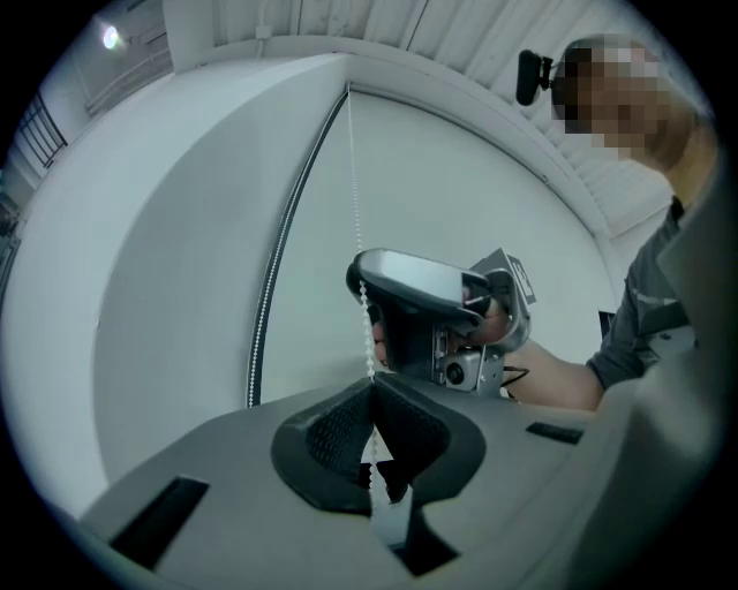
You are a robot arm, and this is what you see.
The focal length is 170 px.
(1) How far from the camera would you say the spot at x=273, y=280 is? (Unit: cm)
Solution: Depth: 25.9 centimeters.
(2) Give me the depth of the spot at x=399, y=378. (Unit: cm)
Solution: That's 9.4 centimeters.
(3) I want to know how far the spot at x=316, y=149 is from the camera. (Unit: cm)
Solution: Close to 37.8 centimeters.
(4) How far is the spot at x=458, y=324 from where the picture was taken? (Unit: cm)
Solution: 14.0 centimeters or so.
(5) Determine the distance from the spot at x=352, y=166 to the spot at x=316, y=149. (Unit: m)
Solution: roughly 0.121 meters
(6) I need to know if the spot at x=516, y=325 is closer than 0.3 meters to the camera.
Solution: Yes.
